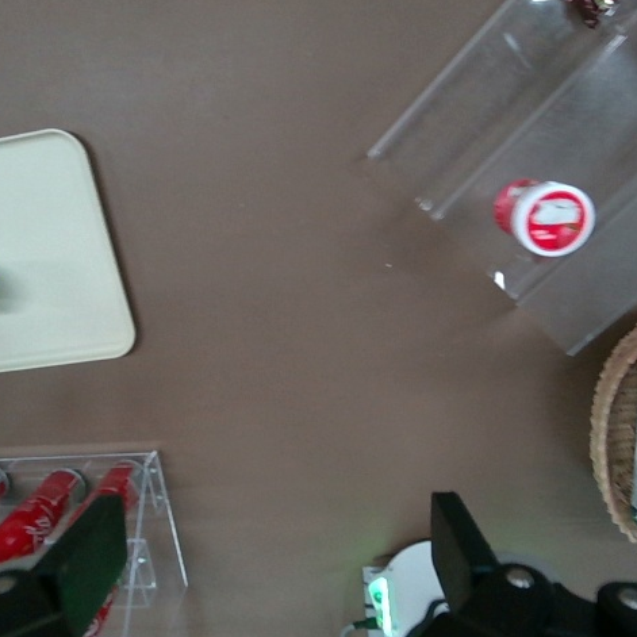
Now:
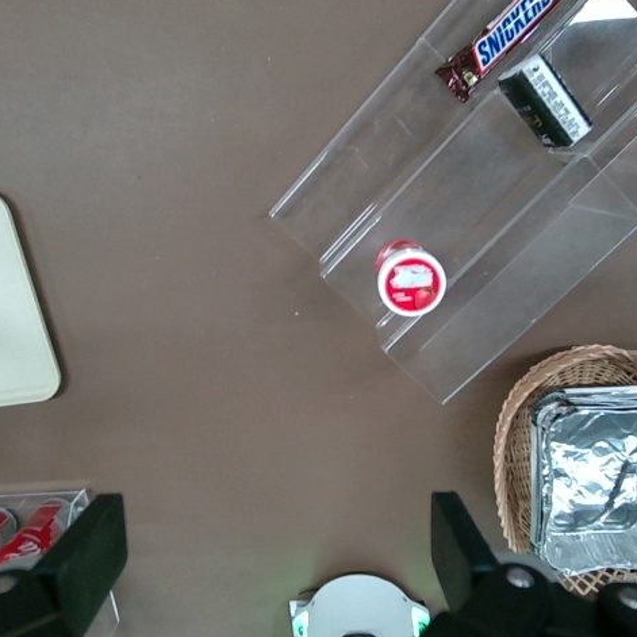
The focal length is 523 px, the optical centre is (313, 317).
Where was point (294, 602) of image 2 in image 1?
[367, 568]
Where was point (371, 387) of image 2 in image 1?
[463, 344]
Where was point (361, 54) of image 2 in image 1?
out of view
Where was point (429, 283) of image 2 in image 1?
[575, 219]
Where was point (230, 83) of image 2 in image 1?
[330, 12]
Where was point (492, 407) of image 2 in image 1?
[593, 366]
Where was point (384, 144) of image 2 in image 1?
[494, 80]
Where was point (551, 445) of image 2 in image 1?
out of view
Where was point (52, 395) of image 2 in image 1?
[125, 352]
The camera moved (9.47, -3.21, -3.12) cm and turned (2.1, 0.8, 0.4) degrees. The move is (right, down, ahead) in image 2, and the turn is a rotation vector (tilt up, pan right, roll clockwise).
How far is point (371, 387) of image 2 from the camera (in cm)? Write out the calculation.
In image 1: (463, 344)
Lens distortion: small
Corrected for the turn = (463, 344) rotated by (-2.1, -0.8, -0.4) degrees = (456, 362)
Shift in x = 456 - 371 = 85 px
Pixels from centre = 456 - 313 = 143 px
Depth = (focal length × move right - pixels from centre × move ahead) / shift = (523 × 9.47 - 143 × (-3.12)) / 85 = (4952.81 - (-446.16)) / 85 = 5398.97 / 85 = 63.5 cm
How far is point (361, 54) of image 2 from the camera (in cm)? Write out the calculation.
In image 1: out of view, so can't triangulate
Depth ≈ 53.5 cm
